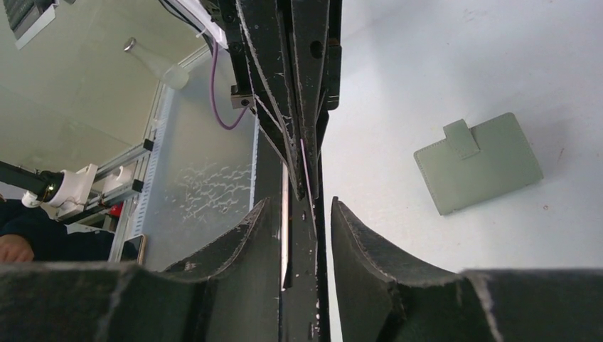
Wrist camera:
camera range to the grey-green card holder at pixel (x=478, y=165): 12 inches
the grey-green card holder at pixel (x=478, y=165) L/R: Right
